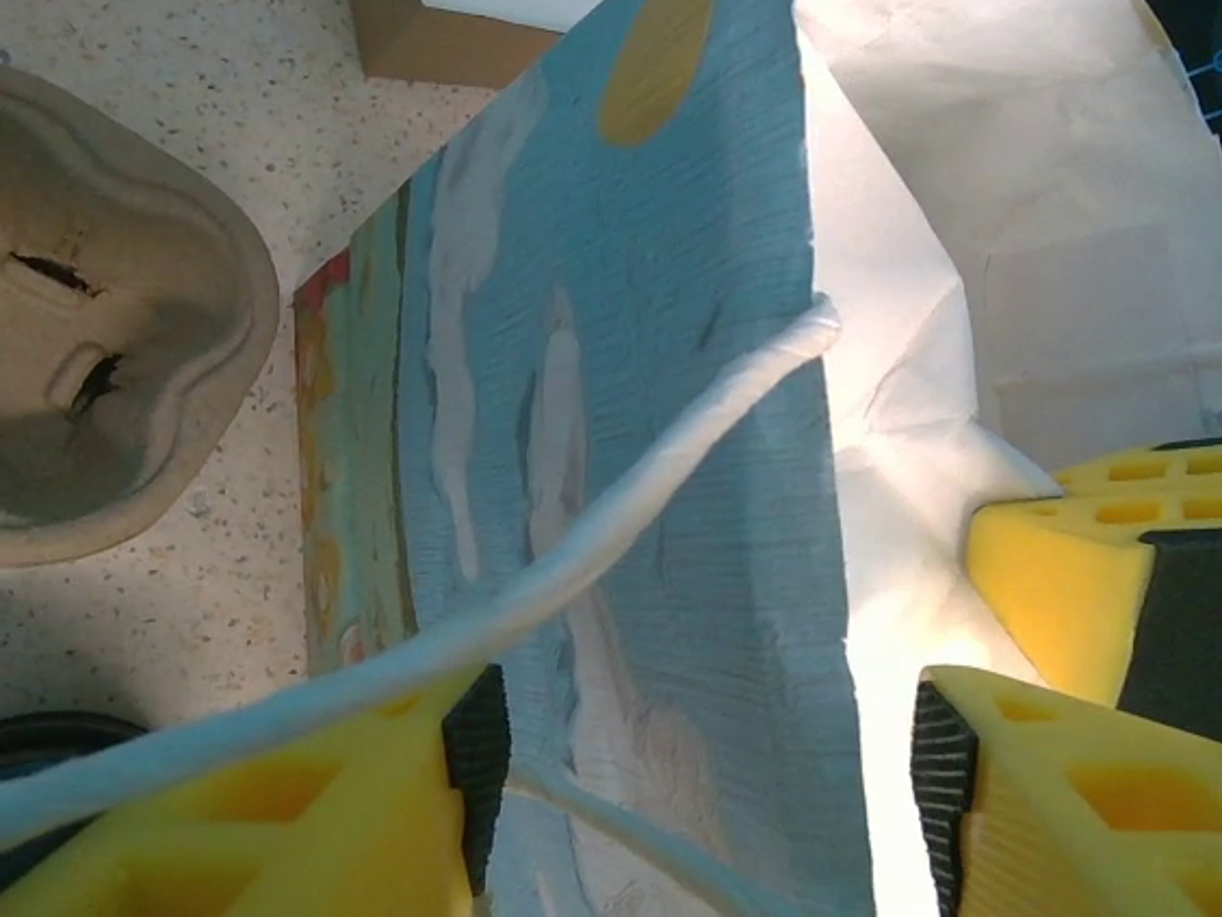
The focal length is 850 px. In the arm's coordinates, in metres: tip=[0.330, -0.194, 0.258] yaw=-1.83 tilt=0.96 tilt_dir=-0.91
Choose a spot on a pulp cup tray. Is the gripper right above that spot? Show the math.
Pulp cup tray: pixel (98, 376)
Where the gripper would land: (704, 705)
Offset right in the picture ≈ -0.048 m
Offset up in the picture ≈ 0.069 m
Picture right, in the arm's axes = (cos(yaw), sin(yaw)) = (cos(-1.83), sin(-1.83)) = (-0.256, -0.967)
Picture up, in the arm's axes = (-sin(yaw), cos(yaw)) = (0.967, -0.256)
Move = offset right × picture right + offset up × picture up = -0.048 × (-0.256, -0.967) + 0.069 × (0.967, -0.256) = (0.079, 0.029) m
Goal = tip + move = (0.330, -0.194) + (0.079, 0.029) = (0.409, -0.165) m
Distance to move = √(0.079² + 0.029²) = 0.084 m
Lined up (within 0.02 m)? 0.084 ≥ 0.02, so no
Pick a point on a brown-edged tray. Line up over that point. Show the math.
Brown-edged tray: pixel (436, 7)
Where the gripper would land: (704, 705)
Offset right in the picture ≈ 0.030 m (measured parallel to the ground, though from here the point appears left of the landing spot)
Offset up in the picture ≈ 0.215 m
Picture right, in the arm's axes = (cos(yaw), sin(yaw)) = (cos(-1.83), sin(-1.83)) = (-0.256, -0.967)
Picture up, in the arm's axes = (-sin(yaw), cos(yaw)) = (0.967, -0.256)
Move = offset right × picture right + offset up × picture up = 0.030 × (-0.256, -0.967) + 0.215 × (0.967, -0.256) = (0.200, -0.084) m
Goal = tip + move = (0.330, -0.194) + (0.200, -0.084) = (0.530, -0.278) m
Distance to move = √(0.200² + (-0.084)²) = 0.217 m
Lined up before the move (within 0.02 m)? 0.217 ≥ 0.02, so no
